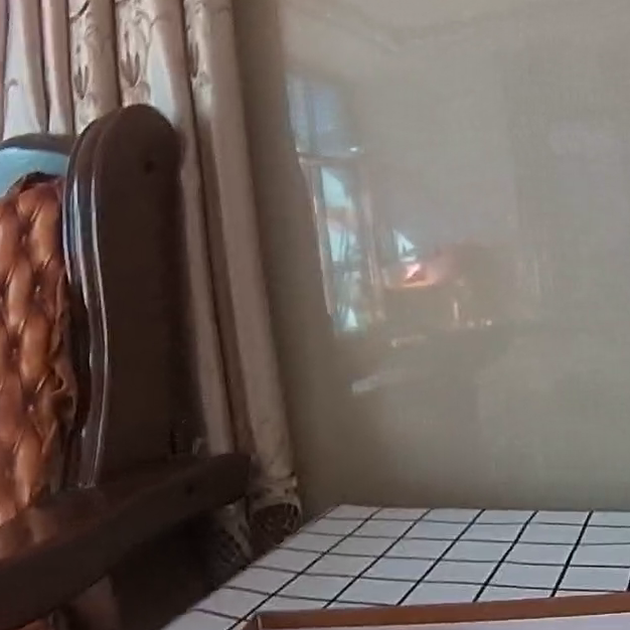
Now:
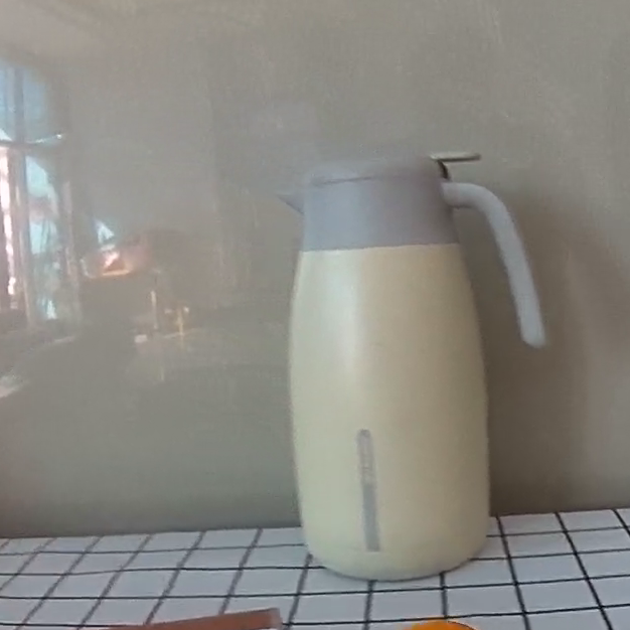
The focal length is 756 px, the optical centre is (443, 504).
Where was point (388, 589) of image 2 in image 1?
out of view
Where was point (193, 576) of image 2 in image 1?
out of view
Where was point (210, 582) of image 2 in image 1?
out of view
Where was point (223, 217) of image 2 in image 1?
out of view
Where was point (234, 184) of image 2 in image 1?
out of view
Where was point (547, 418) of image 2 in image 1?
out of view
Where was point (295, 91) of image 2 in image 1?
out of view
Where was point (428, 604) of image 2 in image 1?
out of view
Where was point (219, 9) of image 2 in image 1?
out of view
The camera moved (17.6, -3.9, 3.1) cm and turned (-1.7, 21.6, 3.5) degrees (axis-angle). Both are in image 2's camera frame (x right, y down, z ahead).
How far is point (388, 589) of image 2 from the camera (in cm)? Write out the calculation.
Same point in image 1: out of view, so can't triangulate
Depth: about 49.4 cm
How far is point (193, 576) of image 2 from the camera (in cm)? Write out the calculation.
Same point in image 1: out of view, so can't triangulate
Depth: about 51.9 cm
